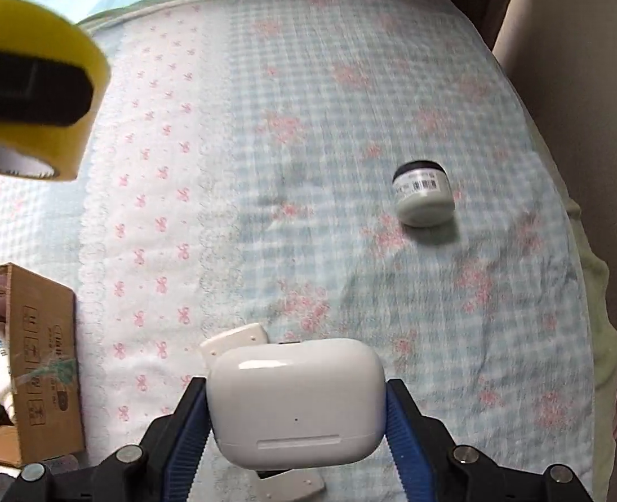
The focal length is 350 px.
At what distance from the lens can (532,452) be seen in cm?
24.0

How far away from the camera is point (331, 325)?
287 mm

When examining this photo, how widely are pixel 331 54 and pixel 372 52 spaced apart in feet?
0.180

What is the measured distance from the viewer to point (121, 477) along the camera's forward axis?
0.181 feet

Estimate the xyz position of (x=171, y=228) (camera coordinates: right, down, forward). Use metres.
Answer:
(-0.133, -0.025, 0.318)

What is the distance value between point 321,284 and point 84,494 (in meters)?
0.257

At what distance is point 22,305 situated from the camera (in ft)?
0.695

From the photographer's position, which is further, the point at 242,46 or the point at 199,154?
the point at 242,46

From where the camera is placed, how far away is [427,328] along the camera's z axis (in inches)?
11.32

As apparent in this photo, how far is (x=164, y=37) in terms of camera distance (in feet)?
1.394

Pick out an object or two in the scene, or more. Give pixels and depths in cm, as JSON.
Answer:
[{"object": "open cardboard box", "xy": [41, 360], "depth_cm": 22.0}, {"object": "blue checked cover", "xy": [323, 140], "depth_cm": 35.2}, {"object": "white earbud case", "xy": [297, 399], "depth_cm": 9.8}, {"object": "black lid", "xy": [418, 165], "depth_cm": 29.2}]

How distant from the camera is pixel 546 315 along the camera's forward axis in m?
0.287

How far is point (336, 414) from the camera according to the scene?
98mm

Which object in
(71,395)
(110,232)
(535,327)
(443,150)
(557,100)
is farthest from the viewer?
(557,100)

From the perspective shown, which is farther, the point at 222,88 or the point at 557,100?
the point at 557,100

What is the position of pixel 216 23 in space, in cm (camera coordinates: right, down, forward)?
(-13.2, -35.3, 43.2)

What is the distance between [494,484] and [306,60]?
45.7 centimetres

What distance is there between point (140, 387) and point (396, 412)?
26.2 centimetres
